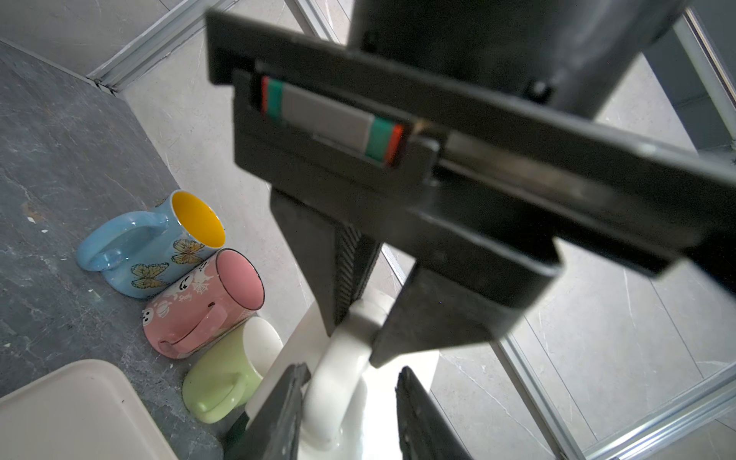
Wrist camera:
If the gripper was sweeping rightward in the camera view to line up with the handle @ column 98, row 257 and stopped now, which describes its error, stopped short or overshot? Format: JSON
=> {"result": "overshot"}
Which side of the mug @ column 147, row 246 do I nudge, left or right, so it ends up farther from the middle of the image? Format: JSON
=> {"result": "right"}
